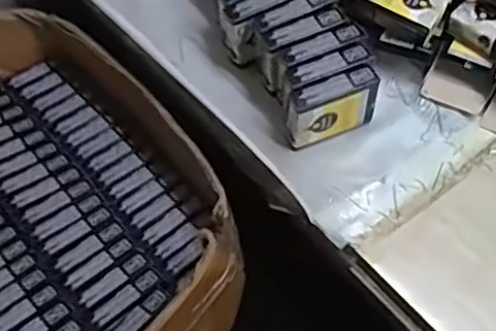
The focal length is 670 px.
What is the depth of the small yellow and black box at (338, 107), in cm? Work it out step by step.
Endpoints: (286, 125), (378, 88)
Physical size ≈ 7.8 cm
Size in the image = √((378 − 286)² + (125 − 88)²) = 99 px
Distance = focal length × physical size ÷ size in the image = 670 × 7.8 ÷ 99 = 52.8 cm
